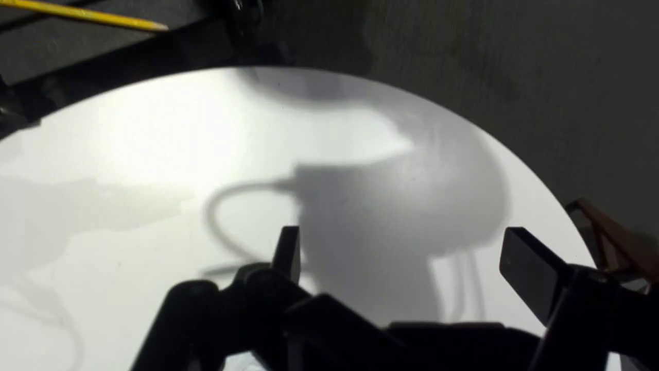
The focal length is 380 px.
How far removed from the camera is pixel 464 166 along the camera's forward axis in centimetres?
47.5

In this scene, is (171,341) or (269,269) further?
(269,269)

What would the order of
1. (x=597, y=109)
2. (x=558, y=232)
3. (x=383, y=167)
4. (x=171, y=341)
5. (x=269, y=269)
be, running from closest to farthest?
1. (x=171, y=341)
2. (x=269, y=269)
3. (x=383, y=167)
4. (x=558, y=232)
5. (x=597, y=109)

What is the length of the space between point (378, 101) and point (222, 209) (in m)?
0.221

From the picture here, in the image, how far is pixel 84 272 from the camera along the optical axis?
40.2 cm

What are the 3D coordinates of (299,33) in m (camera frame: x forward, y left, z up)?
(1.192, 0.099, 0.485)

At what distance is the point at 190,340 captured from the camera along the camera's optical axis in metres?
0.088

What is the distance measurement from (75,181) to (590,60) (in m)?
1.630

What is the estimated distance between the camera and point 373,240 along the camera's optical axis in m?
0.469

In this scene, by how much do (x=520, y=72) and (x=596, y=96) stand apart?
33.0 centimetres

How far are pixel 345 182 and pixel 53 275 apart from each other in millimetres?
328

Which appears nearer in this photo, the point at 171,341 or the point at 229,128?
the point at 171,341

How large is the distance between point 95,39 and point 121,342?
0.316 m

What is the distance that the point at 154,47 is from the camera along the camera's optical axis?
15.12 inches

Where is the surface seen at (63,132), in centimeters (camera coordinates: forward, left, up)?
(38.6, 27.3, 5.6)

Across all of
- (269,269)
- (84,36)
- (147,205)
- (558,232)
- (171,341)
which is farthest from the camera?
(558,232)

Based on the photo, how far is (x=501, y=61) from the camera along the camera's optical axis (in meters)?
1.315

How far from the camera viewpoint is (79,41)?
353 millimetres

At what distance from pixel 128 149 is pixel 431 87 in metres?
1.078

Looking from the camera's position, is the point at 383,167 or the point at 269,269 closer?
the point at 269,269

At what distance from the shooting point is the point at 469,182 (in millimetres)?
479

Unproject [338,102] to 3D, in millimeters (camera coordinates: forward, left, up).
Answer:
(440, -9, 99)

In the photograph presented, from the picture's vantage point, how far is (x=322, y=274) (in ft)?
1.506
